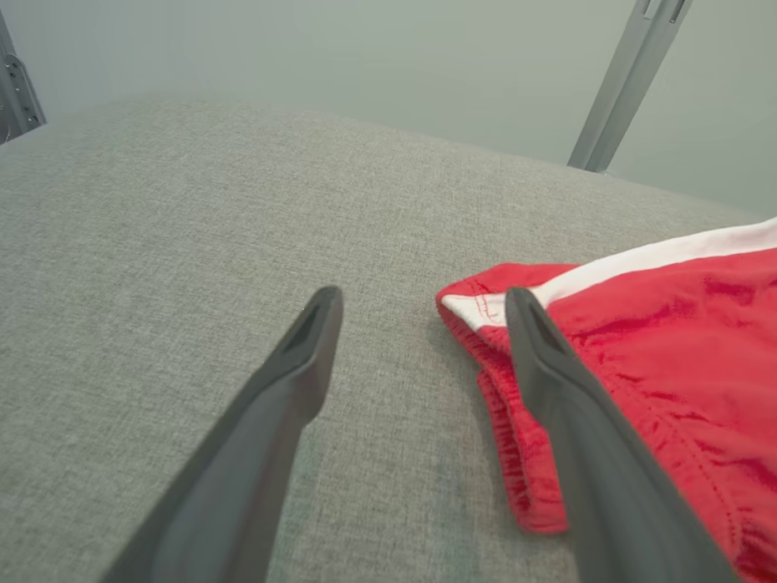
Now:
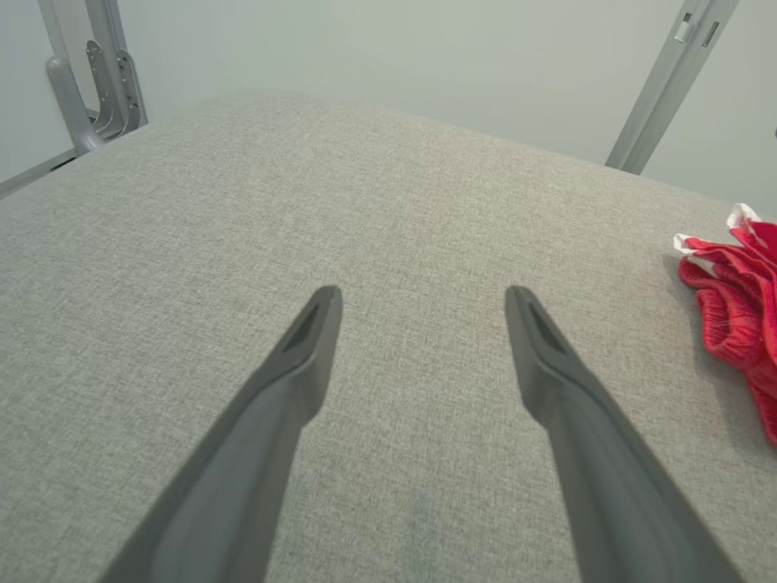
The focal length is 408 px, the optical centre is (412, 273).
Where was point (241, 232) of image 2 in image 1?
[43, 332]
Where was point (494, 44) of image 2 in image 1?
[438, 28]
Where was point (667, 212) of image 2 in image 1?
[656, 229]
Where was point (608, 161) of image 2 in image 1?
[573, 156]
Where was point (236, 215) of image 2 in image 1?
[43, 301]
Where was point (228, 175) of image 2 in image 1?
[50, 230]
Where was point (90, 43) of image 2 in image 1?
out of view
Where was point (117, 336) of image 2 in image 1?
out of view
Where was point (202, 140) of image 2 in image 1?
[34, 175]
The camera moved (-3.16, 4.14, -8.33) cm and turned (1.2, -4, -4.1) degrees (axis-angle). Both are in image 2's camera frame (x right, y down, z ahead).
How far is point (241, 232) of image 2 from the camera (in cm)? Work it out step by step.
Same point in image 1: (43, 332)
Lens distortion: too large to triangulate
Estimated depth: about 24.7 cm
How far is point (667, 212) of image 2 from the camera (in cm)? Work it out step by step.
Same point in image 1: (656, 229)
Lens distortion: small
Corrected for the turn = (656, 229) rotated by (-1.2, 4, 4.1) degrees = (698, 255)
Parallax in y = 255 - 212 = 43 px
Pixels from centre = 255 - 273 = -18 px
Depth = (focal length * move down - pixels from centre * move ahead) / parallax = (408 * 4.14 - (-18) * (-8.33)) / 43 = (1689.12 - 149.94) / 43 = 1539.18 / 43 = 35.8 cm
